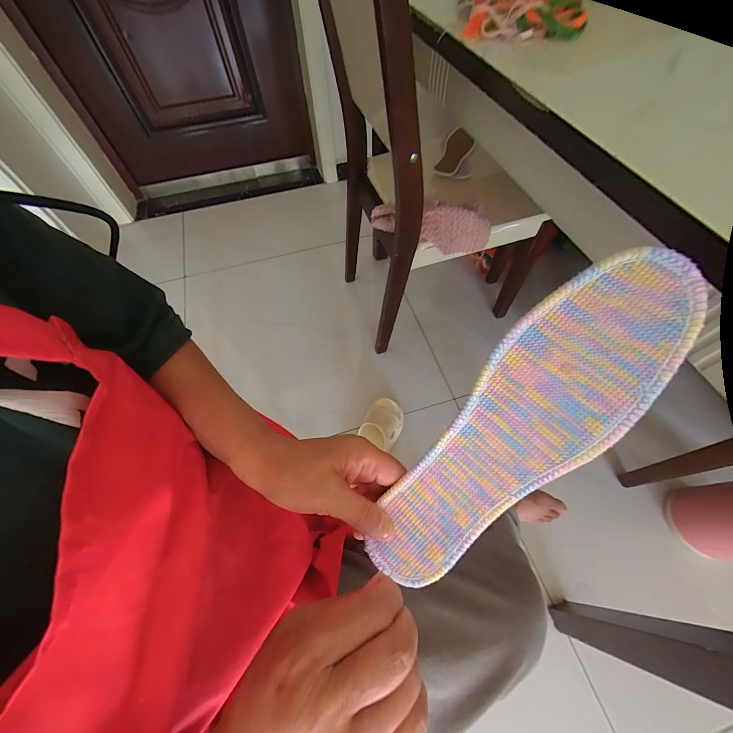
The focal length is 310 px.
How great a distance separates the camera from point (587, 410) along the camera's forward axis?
0.578 ft

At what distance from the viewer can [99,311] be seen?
0.721 feet

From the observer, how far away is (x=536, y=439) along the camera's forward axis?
0.187 meters

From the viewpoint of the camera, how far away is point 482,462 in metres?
0.200

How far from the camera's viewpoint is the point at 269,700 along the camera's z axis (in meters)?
0.149

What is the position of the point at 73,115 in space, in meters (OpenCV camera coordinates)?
(-1.076, -0.922, 1.152)

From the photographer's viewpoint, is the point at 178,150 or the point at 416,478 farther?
the point at 178,150

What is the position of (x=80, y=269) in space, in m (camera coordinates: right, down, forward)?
(-0.194, -0.065, 0.213)

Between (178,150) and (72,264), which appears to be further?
(178,150)

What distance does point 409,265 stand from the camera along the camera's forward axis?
0.753m

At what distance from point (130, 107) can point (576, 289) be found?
68.73 inches

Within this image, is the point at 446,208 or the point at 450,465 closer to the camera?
the point at 450,465

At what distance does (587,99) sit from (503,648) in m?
0.948

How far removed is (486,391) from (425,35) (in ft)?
1.795

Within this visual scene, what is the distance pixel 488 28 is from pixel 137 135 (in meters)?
1.495

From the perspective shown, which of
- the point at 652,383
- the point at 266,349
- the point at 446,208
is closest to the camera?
the point at 652,383

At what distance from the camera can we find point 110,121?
4.010ft

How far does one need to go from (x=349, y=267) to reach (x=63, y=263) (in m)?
0.961

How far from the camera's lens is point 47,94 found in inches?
42.59

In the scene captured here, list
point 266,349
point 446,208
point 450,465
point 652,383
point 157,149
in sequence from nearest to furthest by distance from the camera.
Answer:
point 652,383 < point 450,465 < point 446,208 < point 266,349 < point 157,149

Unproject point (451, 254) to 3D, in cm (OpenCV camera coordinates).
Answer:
(19.9, -26.2, 73.6)

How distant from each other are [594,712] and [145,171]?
2.210m

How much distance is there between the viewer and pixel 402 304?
42.31 inches
